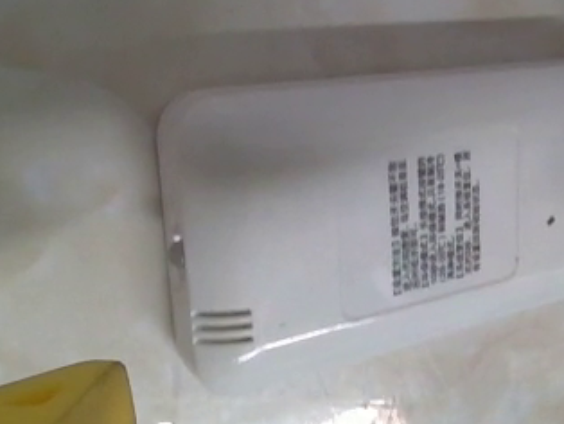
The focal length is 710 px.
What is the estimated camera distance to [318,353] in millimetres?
129

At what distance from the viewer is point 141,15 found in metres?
0.12

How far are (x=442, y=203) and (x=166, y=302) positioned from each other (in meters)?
0.06

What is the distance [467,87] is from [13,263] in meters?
0.09

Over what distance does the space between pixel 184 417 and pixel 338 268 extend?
43 mm

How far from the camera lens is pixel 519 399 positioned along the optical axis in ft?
0.58

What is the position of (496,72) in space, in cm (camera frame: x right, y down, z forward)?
(4.4, -2.8, 13.9)

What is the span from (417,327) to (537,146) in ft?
0.14

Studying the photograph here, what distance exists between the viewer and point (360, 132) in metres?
0.12

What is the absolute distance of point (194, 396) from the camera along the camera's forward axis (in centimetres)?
14.1

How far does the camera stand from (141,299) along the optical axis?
0.13m

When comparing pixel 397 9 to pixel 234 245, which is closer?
pixel 234 245

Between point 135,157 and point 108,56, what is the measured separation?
1.8cm

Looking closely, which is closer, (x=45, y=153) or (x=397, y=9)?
(x=45, y=153)

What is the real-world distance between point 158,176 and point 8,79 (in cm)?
2.9

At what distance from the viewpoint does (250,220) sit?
0.12m

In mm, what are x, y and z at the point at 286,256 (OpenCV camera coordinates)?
(1, 7, 122)

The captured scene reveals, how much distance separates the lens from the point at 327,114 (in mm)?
124

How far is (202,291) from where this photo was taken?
0.390 feet

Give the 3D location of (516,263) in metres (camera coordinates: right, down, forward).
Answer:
(0.048, 0.011, 0.144)
